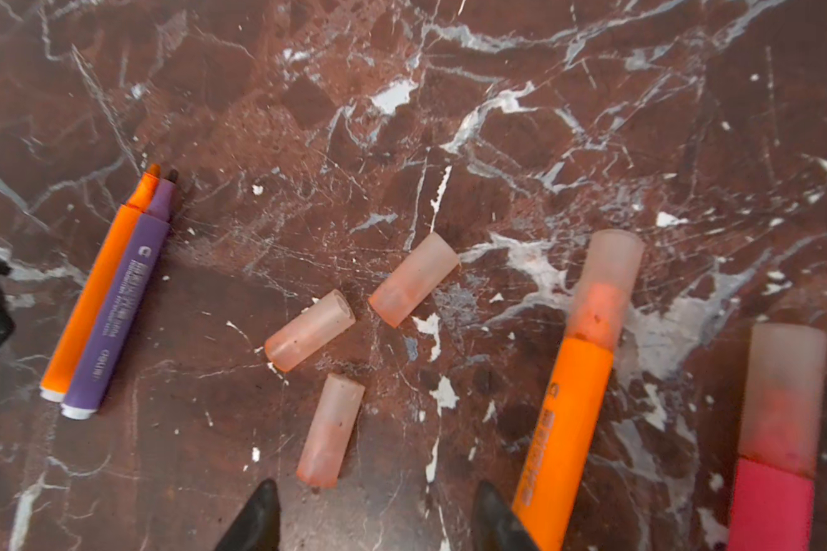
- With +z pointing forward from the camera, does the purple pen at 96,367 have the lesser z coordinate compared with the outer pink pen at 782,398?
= no
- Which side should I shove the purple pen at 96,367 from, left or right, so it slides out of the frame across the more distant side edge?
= left
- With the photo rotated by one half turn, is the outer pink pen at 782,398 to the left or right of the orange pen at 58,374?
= left
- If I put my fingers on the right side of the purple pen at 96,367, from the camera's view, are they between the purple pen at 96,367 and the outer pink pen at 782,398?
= yes
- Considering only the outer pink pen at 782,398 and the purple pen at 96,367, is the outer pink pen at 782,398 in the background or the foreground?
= the foreground
